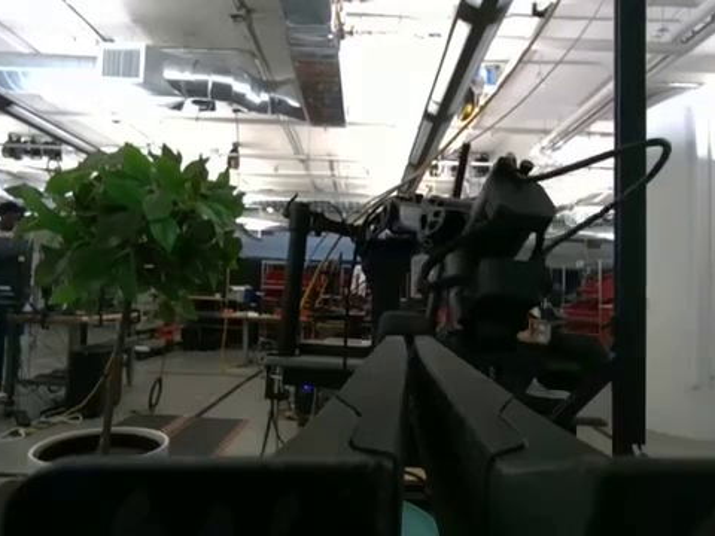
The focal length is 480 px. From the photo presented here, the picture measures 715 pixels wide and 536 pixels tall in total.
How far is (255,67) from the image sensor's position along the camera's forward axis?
11.528 ft

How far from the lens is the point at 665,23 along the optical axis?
264.7 cm

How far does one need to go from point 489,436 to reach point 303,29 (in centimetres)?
286.3

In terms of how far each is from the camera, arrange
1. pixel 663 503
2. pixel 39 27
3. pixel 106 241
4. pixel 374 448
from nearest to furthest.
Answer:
pixel 663 503, pixel 374 448, pixel 106 241, pixel 39 27

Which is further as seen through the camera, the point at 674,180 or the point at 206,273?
the point at 674,180

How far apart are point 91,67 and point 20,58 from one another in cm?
48.3

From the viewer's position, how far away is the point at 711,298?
10.981 ft

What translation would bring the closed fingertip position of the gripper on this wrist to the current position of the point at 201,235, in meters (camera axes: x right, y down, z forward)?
(-0.159, -0.050, 0.347)

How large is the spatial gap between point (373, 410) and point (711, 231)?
4.120m

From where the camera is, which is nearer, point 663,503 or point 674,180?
point 663,503

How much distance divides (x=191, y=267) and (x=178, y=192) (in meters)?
0.073

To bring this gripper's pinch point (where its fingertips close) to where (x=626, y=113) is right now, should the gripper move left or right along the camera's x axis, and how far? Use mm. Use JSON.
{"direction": "right", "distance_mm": 387}

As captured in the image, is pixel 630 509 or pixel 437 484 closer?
pixel 630 509

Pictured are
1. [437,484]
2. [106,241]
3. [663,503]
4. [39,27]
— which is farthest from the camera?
[39,27]

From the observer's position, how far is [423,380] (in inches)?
3.45

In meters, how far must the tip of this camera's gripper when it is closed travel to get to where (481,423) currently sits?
0.044

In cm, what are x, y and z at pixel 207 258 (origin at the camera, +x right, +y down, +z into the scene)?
(-14.6, -0.9, 47.4)

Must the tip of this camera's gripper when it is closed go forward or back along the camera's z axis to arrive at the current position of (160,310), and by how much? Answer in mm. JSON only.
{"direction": "forward", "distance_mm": 395}

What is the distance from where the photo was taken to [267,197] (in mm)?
5281

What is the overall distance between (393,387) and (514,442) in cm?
2.2

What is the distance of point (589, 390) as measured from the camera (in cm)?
41.6

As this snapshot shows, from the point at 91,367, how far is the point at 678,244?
466.8cm

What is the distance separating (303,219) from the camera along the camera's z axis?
117.7 cm

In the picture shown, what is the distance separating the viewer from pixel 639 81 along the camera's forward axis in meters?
0.703

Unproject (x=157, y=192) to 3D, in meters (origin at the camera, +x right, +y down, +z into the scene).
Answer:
(-0.179, -0.067, 0.433)

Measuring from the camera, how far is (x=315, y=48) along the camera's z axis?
275.4 cm

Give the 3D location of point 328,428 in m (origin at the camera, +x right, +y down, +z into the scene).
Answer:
(-0.004, 0.021, 0.065)
